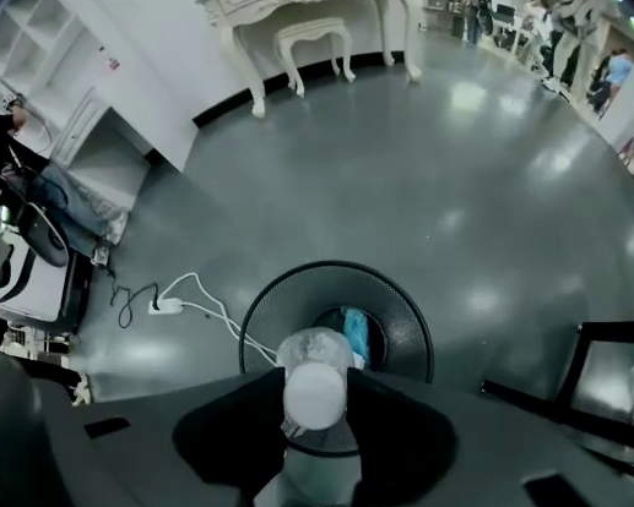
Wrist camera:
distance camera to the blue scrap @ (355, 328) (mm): 411
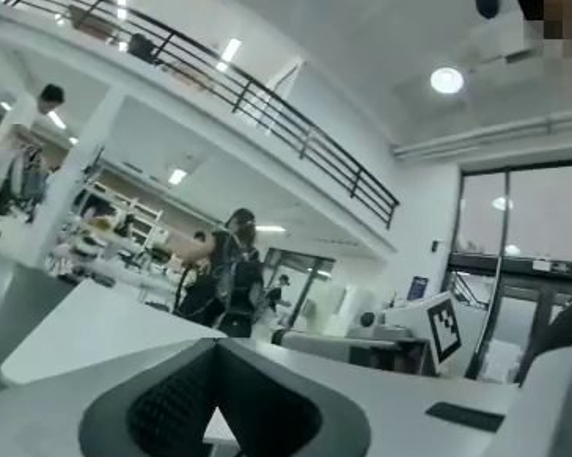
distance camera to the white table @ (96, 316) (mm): 526
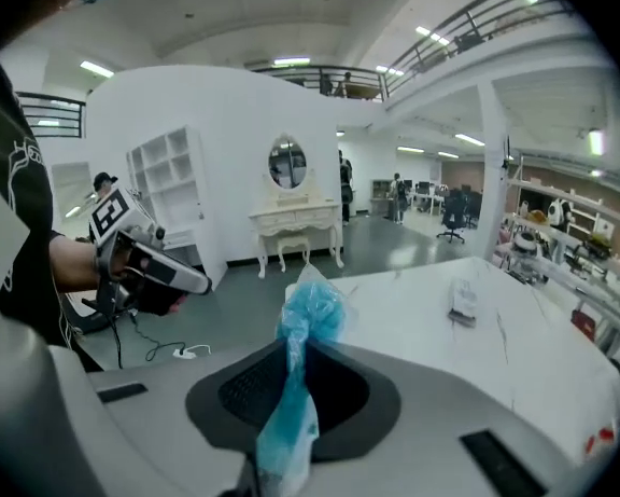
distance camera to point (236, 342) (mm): 1025
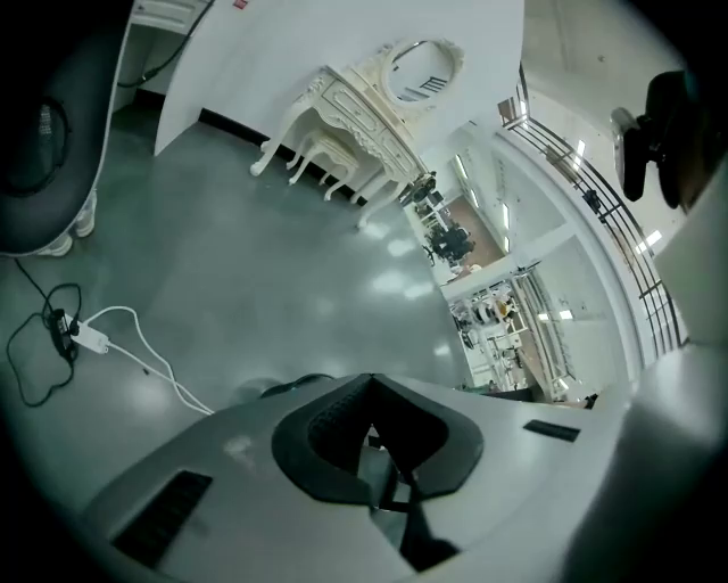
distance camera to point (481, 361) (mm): 3510
